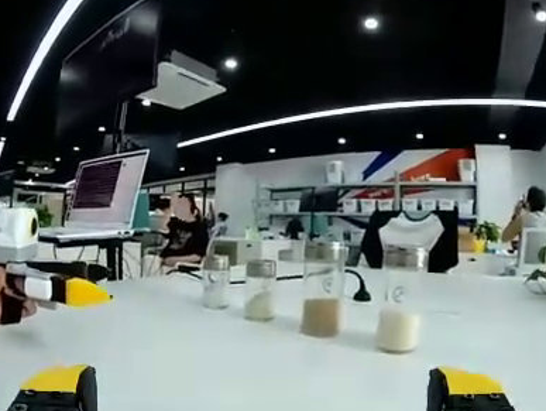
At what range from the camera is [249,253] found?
365.5 cm

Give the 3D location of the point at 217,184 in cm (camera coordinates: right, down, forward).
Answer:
(-110.7, -43.8, 598.0)

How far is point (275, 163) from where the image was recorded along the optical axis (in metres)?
5.925

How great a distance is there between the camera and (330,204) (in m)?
3.987

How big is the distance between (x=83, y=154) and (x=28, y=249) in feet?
18.581

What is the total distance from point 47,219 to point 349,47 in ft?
12.213

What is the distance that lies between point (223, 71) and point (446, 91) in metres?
3.047

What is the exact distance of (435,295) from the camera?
58.5 cm

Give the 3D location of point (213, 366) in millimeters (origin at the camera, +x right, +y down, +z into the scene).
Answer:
(-57, 153, 253)

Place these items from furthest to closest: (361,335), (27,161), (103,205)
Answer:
(27,161)
(103,205)
(361,335)

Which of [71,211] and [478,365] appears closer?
[478,365]

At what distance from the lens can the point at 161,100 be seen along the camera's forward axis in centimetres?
345.5

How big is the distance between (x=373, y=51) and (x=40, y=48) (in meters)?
3.484

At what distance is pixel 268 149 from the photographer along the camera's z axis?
5901 millimetres

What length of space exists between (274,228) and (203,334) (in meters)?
5.409

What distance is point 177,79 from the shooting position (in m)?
2.964

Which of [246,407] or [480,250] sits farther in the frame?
[480,250]

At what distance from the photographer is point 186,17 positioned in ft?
8.335

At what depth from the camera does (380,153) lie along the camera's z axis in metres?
5.322

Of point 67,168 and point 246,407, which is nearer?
point 246,407

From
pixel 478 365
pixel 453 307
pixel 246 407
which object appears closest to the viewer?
pixel 246 407

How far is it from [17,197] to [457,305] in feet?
22.336

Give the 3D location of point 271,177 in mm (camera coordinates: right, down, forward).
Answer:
(-27, -558, 5885)
